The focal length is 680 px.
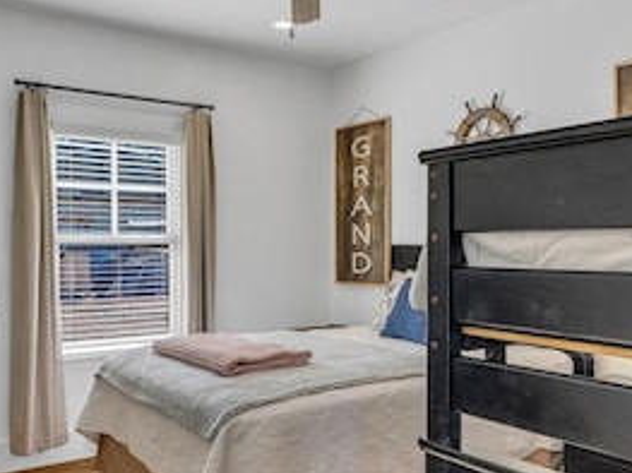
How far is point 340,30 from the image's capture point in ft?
14.5

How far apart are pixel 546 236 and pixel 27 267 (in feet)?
10.9

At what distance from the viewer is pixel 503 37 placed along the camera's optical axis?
4.08 m

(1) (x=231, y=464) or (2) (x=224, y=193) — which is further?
(2) (x=224, y=193)

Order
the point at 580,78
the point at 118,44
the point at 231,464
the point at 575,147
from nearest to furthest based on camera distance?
the point at 575,147
the point at 231,464
the point at 580,78
the point at 118,44

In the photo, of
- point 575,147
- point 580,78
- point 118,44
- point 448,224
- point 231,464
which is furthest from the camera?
point 118,44

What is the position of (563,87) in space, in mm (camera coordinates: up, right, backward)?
(809, 1353, -3740)

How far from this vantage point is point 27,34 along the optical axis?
401cm

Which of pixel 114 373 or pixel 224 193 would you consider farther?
pixel 224 193

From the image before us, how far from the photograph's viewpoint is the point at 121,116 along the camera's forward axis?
438 cm

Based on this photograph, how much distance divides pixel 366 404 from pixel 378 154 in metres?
2.63

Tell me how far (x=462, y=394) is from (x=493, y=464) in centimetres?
16

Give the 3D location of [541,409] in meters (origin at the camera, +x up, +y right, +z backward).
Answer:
(-0.31, 0.40, -1.21)

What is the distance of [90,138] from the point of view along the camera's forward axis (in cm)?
429

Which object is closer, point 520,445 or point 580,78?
point 520,445

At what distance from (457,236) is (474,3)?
9.73 feet

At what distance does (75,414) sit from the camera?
13.7 ft

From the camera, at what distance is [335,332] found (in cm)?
410

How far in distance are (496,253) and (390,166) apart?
3.51 metres

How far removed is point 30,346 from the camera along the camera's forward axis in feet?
12.5

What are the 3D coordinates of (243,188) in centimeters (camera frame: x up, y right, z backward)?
(34, -52, -491)

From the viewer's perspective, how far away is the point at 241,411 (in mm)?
2365

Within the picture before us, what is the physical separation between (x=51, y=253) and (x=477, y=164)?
3179 mm
